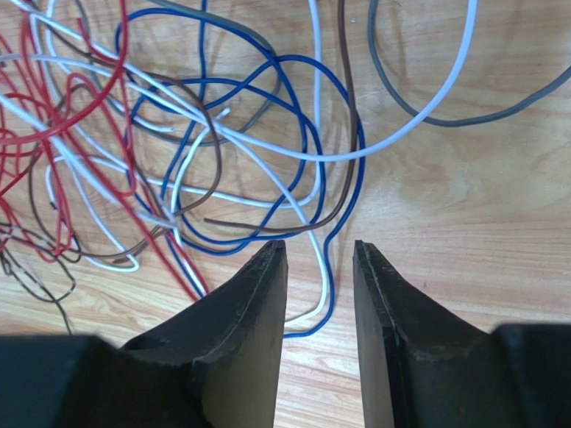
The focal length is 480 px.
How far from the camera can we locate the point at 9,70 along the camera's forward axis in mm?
226

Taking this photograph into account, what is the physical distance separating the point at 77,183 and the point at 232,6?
0.130 meters

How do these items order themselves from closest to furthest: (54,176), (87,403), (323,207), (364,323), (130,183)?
(87,403), (364,323), (323,207), (130,183), (54,176)

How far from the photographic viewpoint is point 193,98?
178mm

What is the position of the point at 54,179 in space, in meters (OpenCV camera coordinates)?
(-0.115, -0.018, 0.247)

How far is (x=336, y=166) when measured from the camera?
0.169 m

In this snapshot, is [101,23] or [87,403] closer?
[87,403]

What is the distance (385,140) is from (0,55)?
0.606 feet

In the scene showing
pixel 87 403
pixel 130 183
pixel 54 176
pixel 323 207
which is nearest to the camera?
pixel 87 403

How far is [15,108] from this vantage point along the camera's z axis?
9.00 inches

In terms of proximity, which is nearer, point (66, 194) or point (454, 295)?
point (454, 295)

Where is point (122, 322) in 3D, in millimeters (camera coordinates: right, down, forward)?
(-93, 63, 283)

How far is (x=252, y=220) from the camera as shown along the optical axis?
200mm

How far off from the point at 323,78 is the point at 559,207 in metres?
0.085

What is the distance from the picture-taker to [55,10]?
0.641ft

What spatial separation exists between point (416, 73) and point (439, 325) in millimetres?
88

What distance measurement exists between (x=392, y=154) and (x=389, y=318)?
83 mm

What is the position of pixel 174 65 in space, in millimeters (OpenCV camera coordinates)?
(-42, -57, 181)

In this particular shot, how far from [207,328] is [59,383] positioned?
0.050 meters

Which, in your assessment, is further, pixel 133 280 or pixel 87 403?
pixel 133 280

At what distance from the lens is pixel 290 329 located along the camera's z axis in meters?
0.221

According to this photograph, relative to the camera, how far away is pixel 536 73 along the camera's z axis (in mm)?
126

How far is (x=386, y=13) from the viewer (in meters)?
0.137
